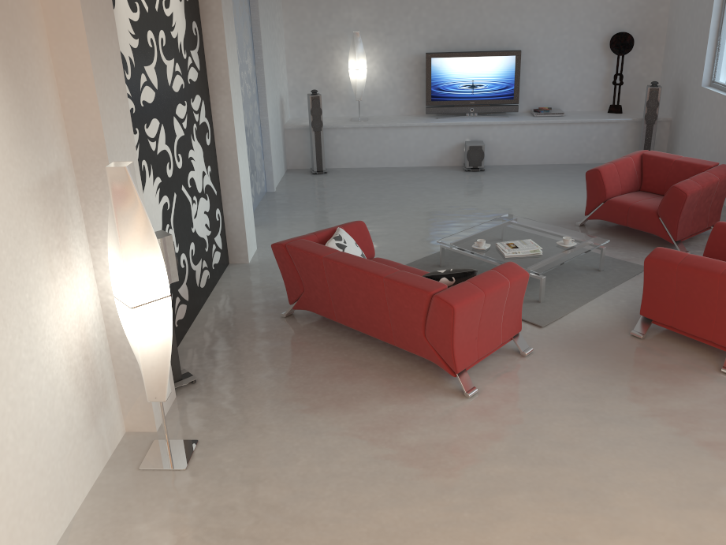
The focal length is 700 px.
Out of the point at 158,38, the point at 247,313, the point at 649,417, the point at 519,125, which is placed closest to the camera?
the point at 649,417

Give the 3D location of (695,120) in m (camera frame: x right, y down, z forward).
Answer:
(4.28, -1.96, 8.94)

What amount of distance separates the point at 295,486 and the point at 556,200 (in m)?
5.77

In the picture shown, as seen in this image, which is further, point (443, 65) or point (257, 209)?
point (443, 65)

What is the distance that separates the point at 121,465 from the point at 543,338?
312cm

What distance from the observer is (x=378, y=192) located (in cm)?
915

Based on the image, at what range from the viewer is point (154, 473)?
4056mm

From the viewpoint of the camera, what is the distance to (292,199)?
8983mm

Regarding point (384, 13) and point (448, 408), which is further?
point (384, 13)

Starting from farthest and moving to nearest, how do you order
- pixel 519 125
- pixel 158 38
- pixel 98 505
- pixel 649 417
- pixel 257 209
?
1. pixel 519 125
2. pixel 257 209
3. pixel 158 38
4. pixel 649 417
5. pixel 98 505

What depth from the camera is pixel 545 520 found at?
3.60m

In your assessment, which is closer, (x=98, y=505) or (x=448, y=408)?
(x=98, y=505)

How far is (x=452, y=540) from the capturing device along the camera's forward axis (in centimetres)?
349

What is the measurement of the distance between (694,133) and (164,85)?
6923mm

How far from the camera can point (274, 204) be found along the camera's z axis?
8787 millimetres

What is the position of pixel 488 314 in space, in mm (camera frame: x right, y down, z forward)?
(853, 284, 4748)

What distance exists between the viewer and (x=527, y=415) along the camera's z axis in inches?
175

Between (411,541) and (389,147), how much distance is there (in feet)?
24.3

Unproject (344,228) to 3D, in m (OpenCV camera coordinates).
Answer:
(-0.15, -0.37, 5.82)

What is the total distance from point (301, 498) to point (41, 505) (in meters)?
1.30

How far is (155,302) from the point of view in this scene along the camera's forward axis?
3.74 meters

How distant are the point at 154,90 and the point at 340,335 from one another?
228cm

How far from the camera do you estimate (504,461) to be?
4.04 metres
